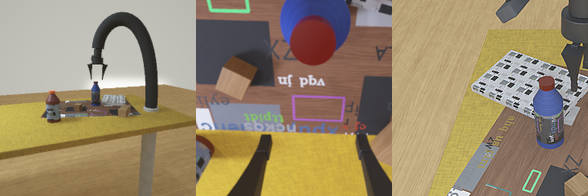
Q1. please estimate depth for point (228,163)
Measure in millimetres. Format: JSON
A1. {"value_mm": 468}

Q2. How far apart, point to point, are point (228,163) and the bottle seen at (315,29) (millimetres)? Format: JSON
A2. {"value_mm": 408}

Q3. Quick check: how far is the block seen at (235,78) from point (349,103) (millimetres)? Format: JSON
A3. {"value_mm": 181}

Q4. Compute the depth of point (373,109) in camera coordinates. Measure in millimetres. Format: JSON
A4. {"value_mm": 354}

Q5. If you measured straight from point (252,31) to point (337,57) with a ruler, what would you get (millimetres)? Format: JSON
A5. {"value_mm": 124}

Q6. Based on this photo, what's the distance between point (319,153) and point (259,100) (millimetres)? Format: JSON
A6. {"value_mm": 162}

